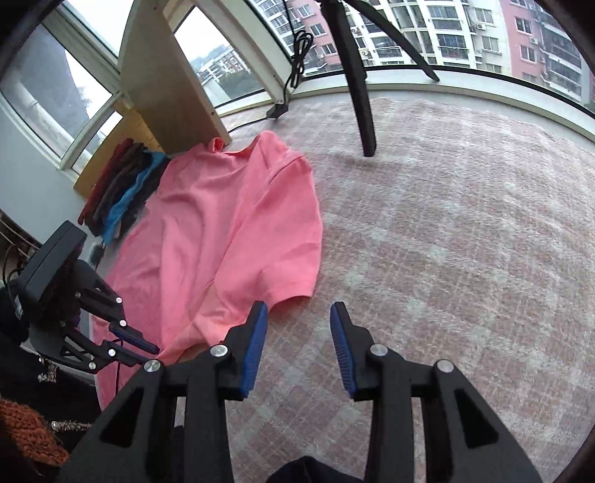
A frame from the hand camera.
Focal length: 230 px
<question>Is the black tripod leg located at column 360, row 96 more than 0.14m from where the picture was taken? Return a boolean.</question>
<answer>True</answer>
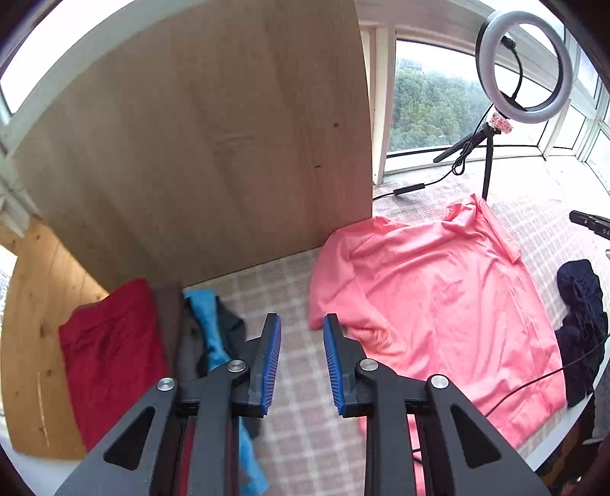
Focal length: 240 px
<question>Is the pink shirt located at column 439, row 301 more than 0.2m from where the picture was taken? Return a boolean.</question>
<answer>True</answer>
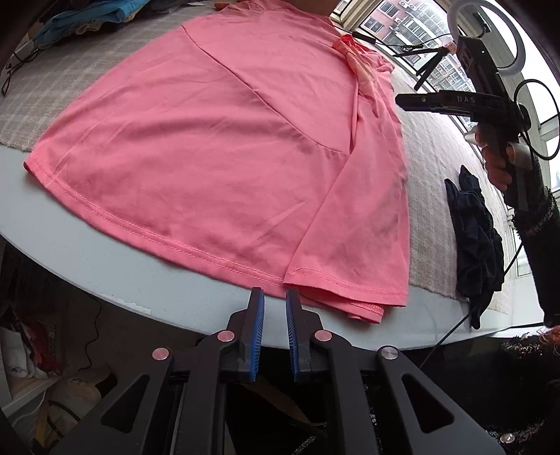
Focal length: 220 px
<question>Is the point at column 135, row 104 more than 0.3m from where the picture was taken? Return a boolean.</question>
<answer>False</answer>
